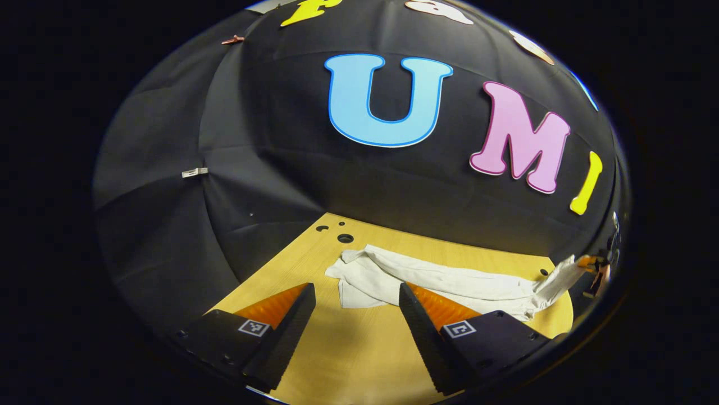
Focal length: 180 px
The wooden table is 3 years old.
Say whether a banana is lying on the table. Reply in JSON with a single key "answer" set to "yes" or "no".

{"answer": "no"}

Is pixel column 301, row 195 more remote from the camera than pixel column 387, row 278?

yep

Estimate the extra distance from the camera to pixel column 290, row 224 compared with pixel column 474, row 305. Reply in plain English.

By about 379 mm.

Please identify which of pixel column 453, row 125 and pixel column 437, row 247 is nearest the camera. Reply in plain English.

The nearer one is pixel column 453, row 125.

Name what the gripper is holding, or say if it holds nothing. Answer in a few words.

nothing

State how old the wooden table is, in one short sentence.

The wooden table is 3 years old.

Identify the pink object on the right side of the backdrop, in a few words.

a letter M

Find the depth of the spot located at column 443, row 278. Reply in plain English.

It's about 438 mm away.

